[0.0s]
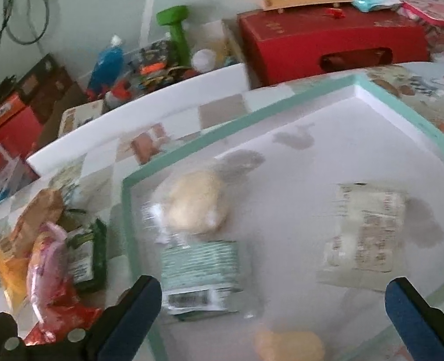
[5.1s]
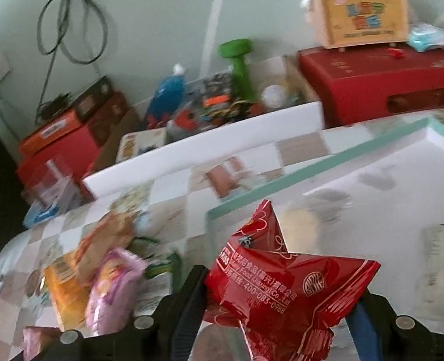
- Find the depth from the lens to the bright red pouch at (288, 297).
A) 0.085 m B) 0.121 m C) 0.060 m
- A
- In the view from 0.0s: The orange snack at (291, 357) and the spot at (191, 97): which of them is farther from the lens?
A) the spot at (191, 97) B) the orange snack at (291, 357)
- A
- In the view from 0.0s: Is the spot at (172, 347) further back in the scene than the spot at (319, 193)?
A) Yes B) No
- B
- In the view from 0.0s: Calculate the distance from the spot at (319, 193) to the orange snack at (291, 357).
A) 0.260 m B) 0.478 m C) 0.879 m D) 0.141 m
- D
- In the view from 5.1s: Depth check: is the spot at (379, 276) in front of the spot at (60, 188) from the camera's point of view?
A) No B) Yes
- B
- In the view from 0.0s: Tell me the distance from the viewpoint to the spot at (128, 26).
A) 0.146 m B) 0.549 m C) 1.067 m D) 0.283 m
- B
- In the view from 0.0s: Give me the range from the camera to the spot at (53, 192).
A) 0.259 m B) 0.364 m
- A
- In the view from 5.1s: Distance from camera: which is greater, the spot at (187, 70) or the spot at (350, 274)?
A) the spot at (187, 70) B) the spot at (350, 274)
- A
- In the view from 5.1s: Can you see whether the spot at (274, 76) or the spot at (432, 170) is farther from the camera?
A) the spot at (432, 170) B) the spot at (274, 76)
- B
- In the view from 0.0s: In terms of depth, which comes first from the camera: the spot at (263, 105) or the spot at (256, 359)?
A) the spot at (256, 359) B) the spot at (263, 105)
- A
